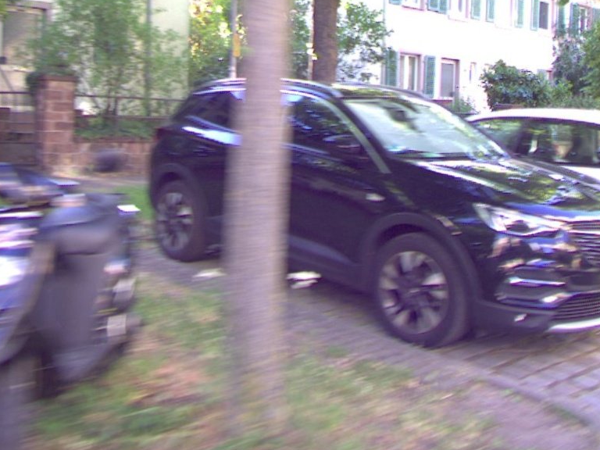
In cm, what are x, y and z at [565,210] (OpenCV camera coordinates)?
(156, -9, 467)

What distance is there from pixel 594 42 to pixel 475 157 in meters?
16.9

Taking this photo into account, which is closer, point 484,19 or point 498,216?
point 498,216

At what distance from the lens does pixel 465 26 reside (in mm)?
25984

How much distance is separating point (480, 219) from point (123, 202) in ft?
6.64

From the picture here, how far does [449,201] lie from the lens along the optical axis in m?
4.85

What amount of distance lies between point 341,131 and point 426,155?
59 cm

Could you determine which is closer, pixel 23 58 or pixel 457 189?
pixel 457 189

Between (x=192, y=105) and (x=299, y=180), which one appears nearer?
(x=299, y=180)

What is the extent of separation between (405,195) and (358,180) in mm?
459

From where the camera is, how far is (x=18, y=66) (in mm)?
13249

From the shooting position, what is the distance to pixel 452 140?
5.96 metres

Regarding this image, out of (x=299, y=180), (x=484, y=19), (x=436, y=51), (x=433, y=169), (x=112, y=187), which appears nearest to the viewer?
(x=112, y=187)

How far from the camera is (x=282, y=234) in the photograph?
5.95m

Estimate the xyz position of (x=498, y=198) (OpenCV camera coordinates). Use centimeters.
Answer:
(117, -16, 466)

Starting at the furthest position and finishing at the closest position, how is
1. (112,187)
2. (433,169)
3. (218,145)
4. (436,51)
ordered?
(436,51) > (218,145) > (433,169) > (112,187)

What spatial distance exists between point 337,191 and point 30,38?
30.5ft

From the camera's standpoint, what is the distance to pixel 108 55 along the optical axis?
48.7 ft

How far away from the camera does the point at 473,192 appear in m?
4.77

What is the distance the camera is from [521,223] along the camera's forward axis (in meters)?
4.62

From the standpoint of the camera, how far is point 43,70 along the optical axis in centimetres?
1226

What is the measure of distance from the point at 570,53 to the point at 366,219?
87.4 ft

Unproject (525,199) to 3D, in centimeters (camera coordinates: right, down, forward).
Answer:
(132, -15, 466)
